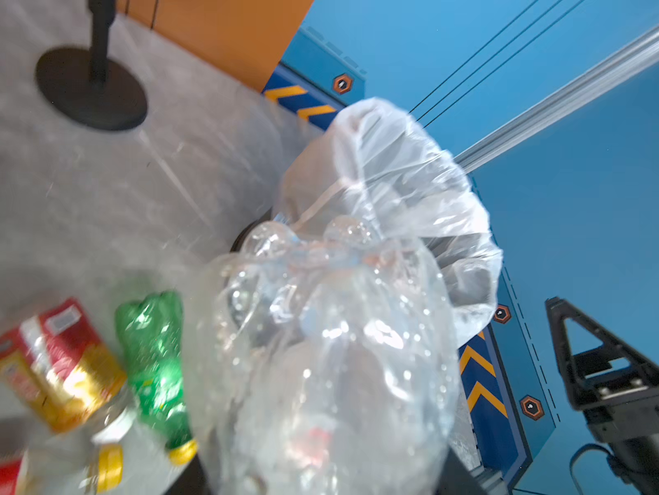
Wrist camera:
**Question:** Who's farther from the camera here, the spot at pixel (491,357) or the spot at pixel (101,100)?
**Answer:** The spot at pixel (491,357).

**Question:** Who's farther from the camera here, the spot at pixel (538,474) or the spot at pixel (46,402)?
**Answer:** The spot at pixel (538,474).

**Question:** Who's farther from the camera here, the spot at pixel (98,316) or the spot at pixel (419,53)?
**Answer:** The spot at pixel (419,53).

